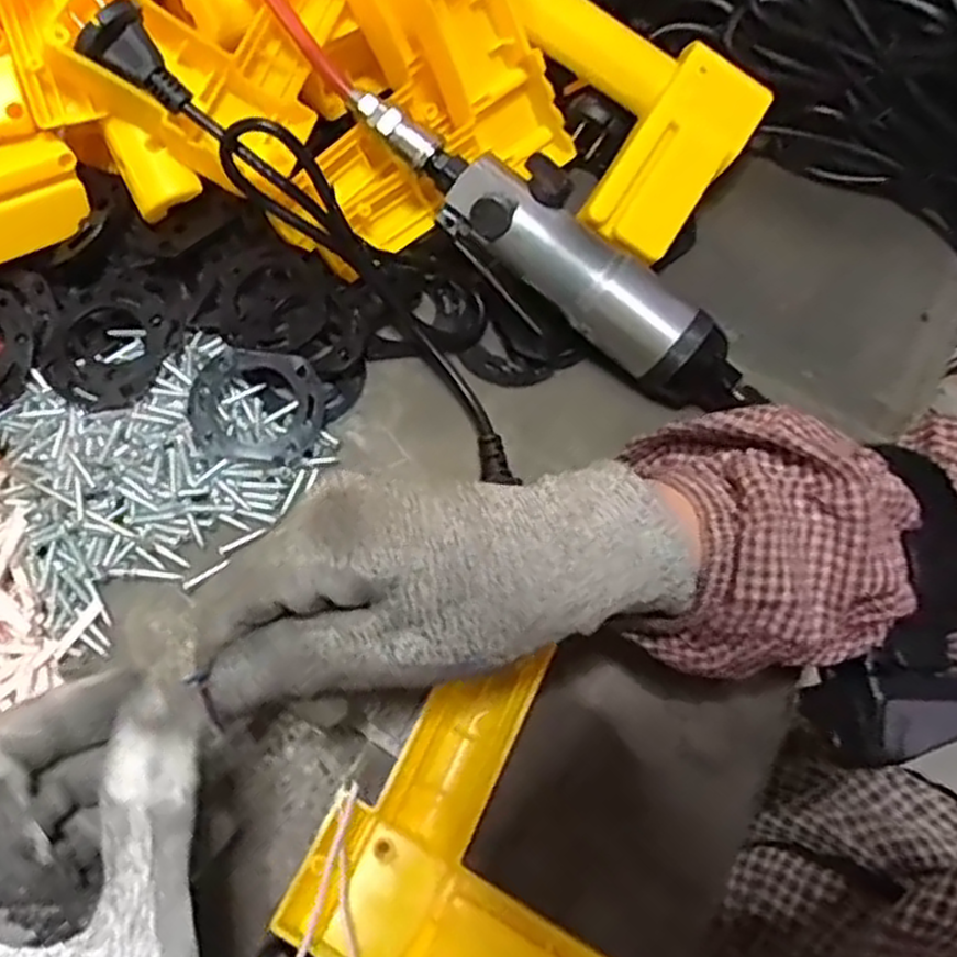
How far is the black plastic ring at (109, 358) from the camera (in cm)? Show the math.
Endpoints: (41, 347), (171, 347)
Real span ≈ 5.8 cm
Span in the image = 171 - 41 = 130 px
Focal length ≈ 850 px
Depth = focal length * real span / span in the image = 850 * 5.8 / 130 = 37.9 cm
